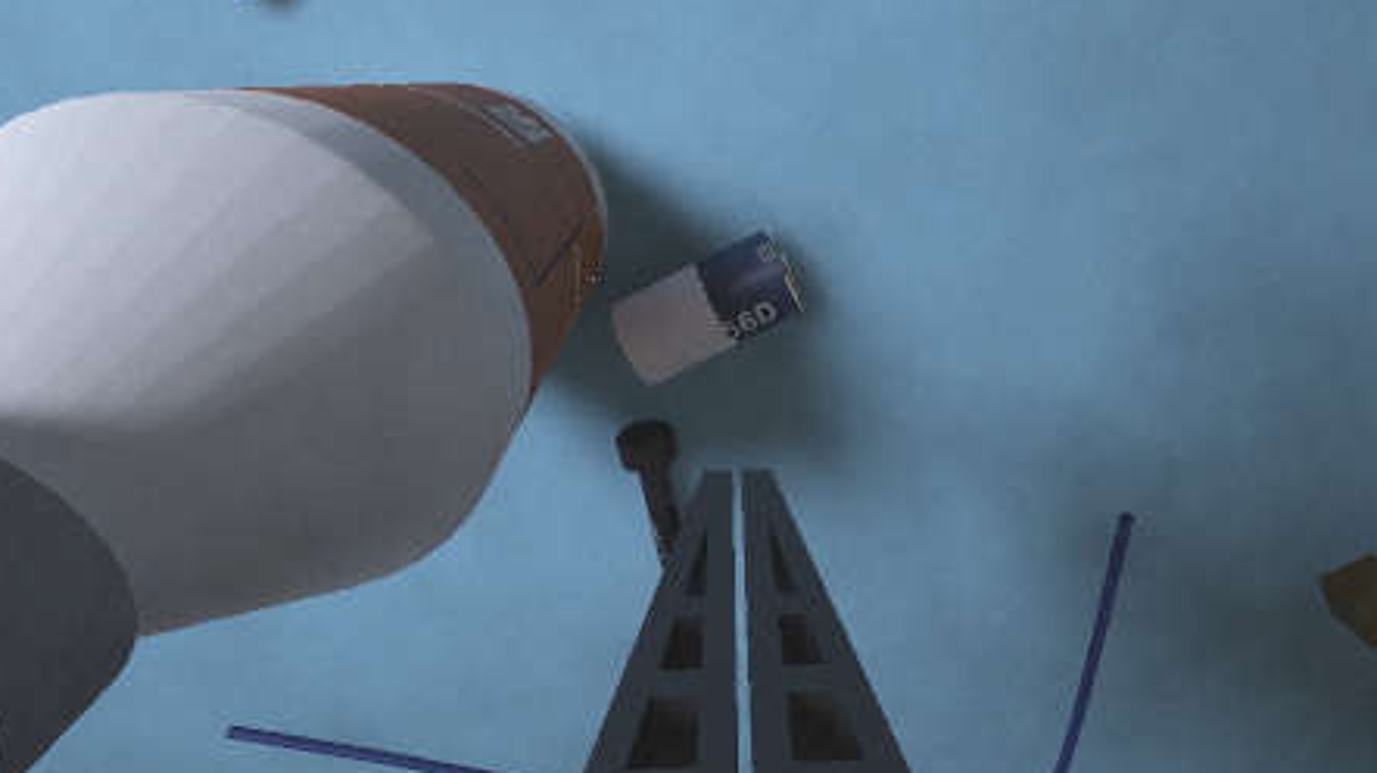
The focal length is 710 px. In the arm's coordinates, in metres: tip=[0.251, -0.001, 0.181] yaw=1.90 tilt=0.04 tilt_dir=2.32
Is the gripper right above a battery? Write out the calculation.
Battery: pixel (705, 307)
Going straight down, the gripper lands at: (717, 269)
Gap right in the image ~ -0.003 m
Gap up in the image ~ -0.009 m
Image right, in the arm's axes = (cos(yaw), sin(yaw)) = (cos(1.90), sin(1.90)) = (-0.323, 0.946)
Image up, in the arm's axes = (-sin(yaw), cos(yaw)) = (-0.946, -0.323)
Move = gap right * image right + gap up * image up = -0.003 * (-0.323, 0.946) + (-0.009) * (-0.946, -0.323) = (0.009, 0.000) m
New position = tip + move = (0.251, -0.001) + (0.009, 0.000) = (0.260, -0.001) m
Length of the move = sqrt(0.009**2 + 0.000**2) = 0.009 m
Lined up (within 0.02 m)? 0.009 < 0.02, so yes
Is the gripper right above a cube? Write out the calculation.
Cube: pixel (1375, 600)
Going straight down, the gripper lands at: (717, 269)
Gap right in the image ~ 0.244 m
Gap up in the image ~ -0.134 m
Image right, in the arm's axes = (cos(yaw), sin(yaw)) = (cos(1.90), sin(1.90)) = (-0.323, 0.946)
Image up, in the arm's axes = (-sin(yaw), cos(yaw)) = (-0.946, -0.323)
Move = gap right * image right + gap up * image up = 0.244 * (-0.323, 0.946) + (-0.134) * (-0.946, -0.323) = (0.048, 0.274) m
New position = tip + move = (0.251, -0.001) + (0.048, 0.274) = (0.299, 0.273) m
Length of the move = sqrt(0.048**2 + 0.274**2) = 0.278 m
Lined up (within 0.02 m)? 0.278 >= 0.02, so no
